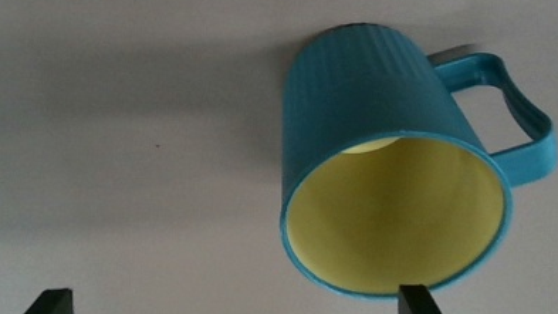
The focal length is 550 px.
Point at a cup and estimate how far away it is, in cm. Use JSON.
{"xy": [429, 216], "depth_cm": 23.5}
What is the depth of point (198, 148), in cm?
29.8
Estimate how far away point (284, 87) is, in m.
0.278
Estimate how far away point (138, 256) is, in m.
0.339
